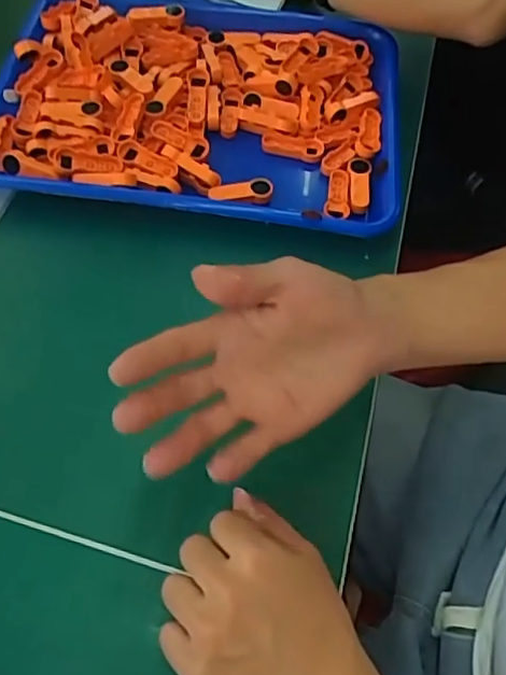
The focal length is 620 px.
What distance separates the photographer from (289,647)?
292mm

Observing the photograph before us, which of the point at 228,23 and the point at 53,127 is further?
the point at 228,23

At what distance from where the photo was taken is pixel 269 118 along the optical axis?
19.30 inches

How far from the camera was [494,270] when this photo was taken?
1.138 feet

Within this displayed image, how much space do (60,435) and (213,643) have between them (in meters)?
0.158

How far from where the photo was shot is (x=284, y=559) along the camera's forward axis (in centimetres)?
31.2

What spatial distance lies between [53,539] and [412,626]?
0.235 metres

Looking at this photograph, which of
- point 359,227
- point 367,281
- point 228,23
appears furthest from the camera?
point 228,23

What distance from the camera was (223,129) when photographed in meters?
0.504

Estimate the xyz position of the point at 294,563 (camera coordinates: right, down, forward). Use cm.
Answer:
(2.0, 11.0, 31.4)

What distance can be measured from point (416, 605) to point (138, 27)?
499 mm

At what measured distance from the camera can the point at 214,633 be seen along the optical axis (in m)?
0.295

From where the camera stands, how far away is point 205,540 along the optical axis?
0.332 metres

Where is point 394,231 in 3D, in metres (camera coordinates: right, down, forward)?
(0.105, -0.079, 0.455)

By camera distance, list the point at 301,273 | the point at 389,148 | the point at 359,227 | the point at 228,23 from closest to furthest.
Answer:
the point at 301,273 < the point at 359,227 < the point at 389,148 < the point at 228,23

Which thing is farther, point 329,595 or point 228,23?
point 228,23

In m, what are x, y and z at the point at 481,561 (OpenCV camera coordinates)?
(0.151, 0.147, 0.429)

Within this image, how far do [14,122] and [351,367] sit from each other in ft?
1.072

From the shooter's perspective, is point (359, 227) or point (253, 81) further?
point (253, 81)

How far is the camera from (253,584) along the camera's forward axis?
300 millimetres

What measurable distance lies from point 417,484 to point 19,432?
0.955 feet

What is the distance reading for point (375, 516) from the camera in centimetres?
48.2

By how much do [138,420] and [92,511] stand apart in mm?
117
